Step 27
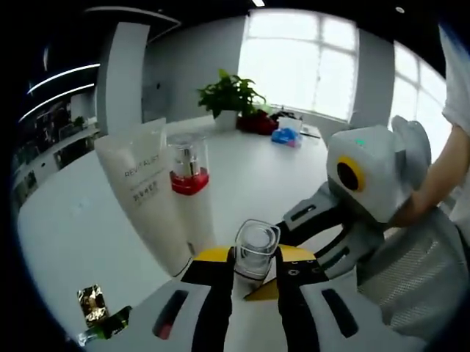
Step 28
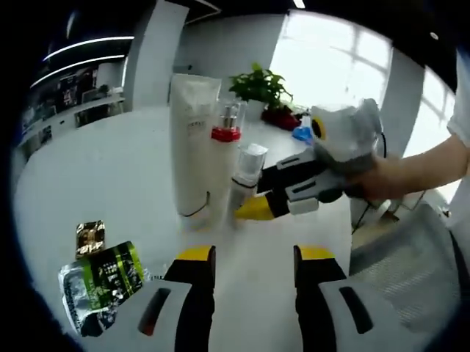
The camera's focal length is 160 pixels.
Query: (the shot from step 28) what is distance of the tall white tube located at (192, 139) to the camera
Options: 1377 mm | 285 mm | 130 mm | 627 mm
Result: 130 mm
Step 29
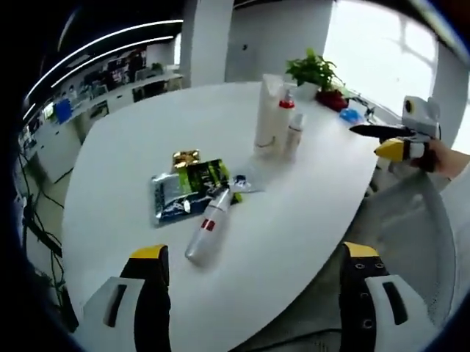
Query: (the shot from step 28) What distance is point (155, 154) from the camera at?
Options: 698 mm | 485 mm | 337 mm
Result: 337 mm
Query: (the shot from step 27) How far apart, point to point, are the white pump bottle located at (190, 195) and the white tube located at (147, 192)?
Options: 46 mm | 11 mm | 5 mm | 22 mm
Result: 46 mm
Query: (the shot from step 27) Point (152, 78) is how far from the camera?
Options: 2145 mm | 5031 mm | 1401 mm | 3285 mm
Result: 2145 mm
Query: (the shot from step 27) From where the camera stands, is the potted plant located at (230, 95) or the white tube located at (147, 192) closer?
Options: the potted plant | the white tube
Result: the white tube
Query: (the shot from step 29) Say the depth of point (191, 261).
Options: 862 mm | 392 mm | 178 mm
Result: 178 mm
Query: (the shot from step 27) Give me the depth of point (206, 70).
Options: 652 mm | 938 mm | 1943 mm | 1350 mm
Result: 1943 mm
